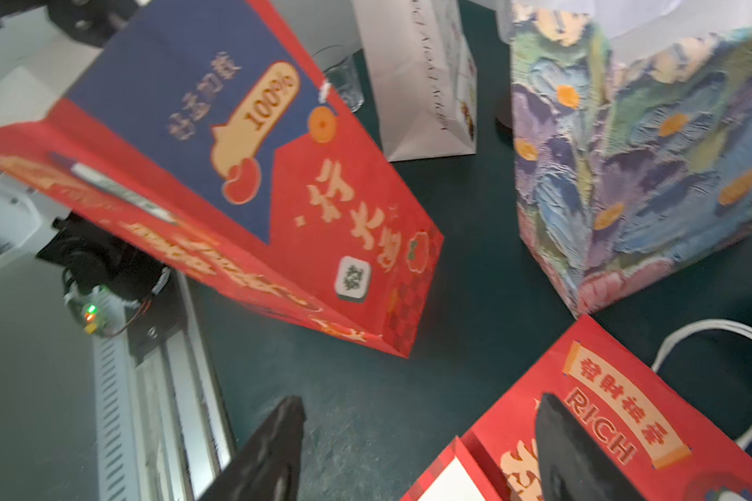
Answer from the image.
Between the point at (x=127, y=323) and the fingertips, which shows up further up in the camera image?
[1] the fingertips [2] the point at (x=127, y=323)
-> [2]
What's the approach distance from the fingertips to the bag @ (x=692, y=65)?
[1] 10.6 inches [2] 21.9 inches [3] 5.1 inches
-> [3]
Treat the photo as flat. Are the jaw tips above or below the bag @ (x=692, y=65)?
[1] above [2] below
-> [2]
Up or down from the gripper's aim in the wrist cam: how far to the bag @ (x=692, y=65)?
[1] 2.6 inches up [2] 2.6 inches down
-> [1]
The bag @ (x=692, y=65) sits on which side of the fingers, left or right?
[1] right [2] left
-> [1]
